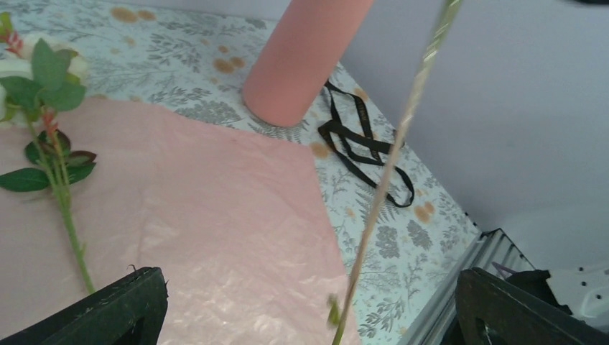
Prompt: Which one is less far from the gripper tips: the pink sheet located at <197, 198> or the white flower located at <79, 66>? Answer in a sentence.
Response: Of the pink sheet and the white flower located at <79, 66>, the manipulator's fingertips sit nearer to the pink sheet.

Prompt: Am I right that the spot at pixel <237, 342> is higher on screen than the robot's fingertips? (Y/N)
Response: N.

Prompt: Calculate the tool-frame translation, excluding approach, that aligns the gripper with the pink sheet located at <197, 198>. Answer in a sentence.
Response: Move the gripper 5.7 inches to the left and 5.0 inches down.

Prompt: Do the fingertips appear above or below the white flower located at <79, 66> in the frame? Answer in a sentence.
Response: In the frame, the fingertips are below the white flower located at <79, 66>.

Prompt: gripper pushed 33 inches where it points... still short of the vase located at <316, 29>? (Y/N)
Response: N.

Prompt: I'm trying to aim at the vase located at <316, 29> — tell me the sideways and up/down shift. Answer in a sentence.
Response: The horizontal and vertical correction to target the vase located at <316, 29> is 0.3 inches to the right and 2.7 inches up.

